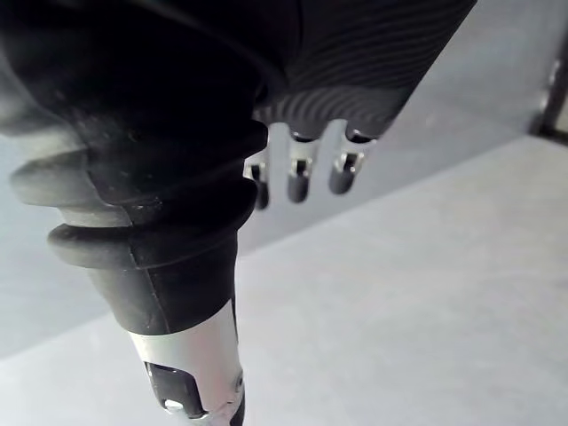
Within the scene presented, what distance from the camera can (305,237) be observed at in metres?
0.63

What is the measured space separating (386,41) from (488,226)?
0.60 metres

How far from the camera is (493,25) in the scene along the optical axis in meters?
0.49

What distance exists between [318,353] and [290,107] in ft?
1.46

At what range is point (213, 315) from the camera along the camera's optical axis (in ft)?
0.26

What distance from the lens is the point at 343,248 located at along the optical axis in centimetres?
57.5

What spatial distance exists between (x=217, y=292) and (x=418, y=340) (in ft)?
1.46

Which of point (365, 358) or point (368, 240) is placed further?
point (368, 240)

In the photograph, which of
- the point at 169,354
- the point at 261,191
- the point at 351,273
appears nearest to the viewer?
the point at 169,354

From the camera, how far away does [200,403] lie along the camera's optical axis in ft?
0.29

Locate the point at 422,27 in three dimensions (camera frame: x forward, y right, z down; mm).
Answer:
(61, 33, -45)

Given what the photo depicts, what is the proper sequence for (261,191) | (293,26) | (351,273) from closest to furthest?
(293,26) → (261,191) → (351,273)

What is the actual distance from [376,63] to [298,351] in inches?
18.15

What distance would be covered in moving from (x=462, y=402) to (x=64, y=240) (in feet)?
1.56

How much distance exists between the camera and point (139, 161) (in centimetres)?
5.0

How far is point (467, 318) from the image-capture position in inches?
16.59

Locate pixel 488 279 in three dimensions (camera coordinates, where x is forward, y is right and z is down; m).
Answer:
(0.453, 0.357, 0.095)

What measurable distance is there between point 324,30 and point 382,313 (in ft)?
1.57

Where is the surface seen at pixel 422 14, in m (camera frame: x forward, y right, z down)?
(0.059, 0.032, -0.046)

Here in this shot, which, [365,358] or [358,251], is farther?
[358,251]

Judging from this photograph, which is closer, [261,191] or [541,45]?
[261,191]

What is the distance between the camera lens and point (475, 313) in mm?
422

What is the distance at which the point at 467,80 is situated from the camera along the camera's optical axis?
0.55 meters
